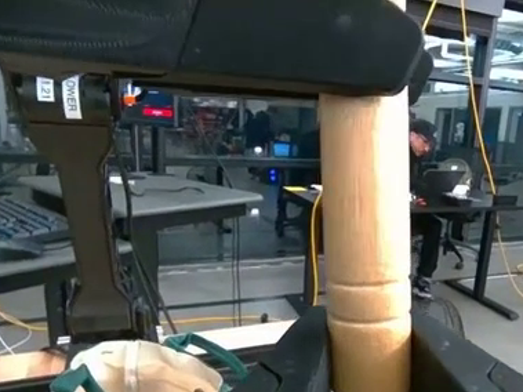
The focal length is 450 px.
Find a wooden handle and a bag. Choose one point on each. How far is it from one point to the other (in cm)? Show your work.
Wooden handle: at (366, 196), depth ≈ 8.5 cm
Bag: at (133, 381), depth ≈ 44.2 cm
Gap in the image plane ≈ 24.8 cm
Depth gap = 44.2 - 8.5 = 35.7 cm
Distance = √(gap in the image plane² + depth gap²) = √(24.8² + 35.7²) = 43.5 cm
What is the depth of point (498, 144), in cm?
464.5
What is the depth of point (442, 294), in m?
3.443
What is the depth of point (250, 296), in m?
3.151
